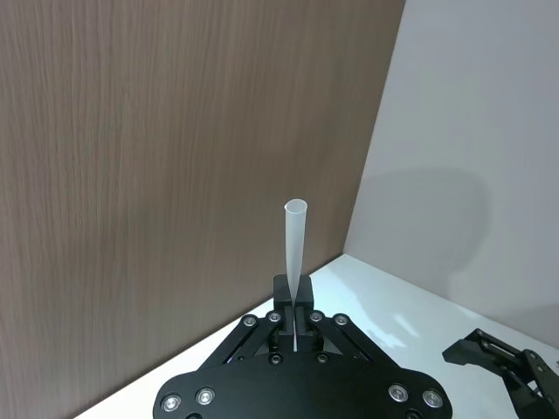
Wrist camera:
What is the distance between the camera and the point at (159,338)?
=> Around 42.6 cm
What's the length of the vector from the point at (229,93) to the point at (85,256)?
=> Around 21.9 cm
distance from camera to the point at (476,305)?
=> Around 69.3 cm
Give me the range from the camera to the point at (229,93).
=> Around 37.6 cm
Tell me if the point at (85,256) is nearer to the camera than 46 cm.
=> Yep
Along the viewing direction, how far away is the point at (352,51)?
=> Around 54.8 cm
